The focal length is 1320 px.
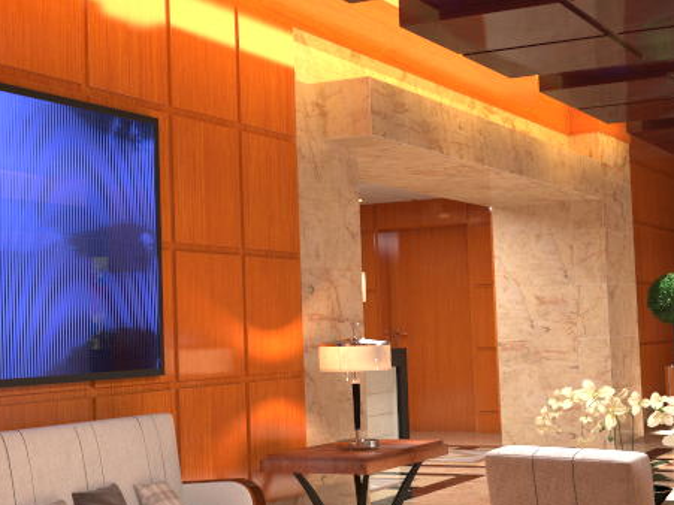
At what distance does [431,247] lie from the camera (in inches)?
695

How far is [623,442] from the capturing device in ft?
49.4

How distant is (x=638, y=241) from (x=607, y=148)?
9.29 ft

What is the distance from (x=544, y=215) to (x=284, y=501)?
289 inches

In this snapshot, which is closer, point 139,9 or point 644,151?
point 139,9

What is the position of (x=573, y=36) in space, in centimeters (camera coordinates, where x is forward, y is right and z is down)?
(900, 159, -146)

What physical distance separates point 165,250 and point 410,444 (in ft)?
7.13

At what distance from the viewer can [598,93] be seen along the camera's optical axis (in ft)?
37.0

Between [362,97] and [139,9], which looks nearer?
[139,9]

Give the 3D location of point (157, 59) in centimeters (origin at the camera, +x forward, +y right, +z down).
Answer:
(759, -104, -112)

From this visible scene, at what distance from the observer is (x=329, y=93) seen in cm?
962

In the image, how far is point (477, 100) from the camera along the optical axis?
12.5 m

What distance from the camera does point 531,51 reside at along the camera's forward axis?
31.0 ft

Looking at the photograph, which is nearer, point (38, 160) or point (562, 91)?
point (38, 160)

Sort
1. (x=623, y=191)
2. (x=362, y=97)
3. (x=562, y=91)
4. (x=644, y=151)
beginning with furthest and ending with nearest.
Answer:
(x=644, y=151) > (x=623, y=191) > (x=562, y=91) > (x=362, y=97)

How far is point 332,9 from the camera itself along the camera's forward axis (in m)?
9.78

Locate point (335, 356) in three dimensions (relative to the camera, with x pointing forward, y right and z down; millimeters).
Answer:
(8186, -11, 640)

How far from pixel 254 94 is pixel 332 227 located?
4.64ft

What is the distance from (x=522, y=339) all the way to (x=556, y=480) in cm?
1136

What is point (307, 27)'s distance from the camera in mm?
9393

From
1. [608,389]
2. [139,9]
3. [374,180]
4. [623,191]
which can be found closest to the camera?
[608,389]

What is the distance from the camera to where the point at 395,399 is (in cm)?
1429

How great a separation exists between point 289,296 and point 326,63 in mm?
1883
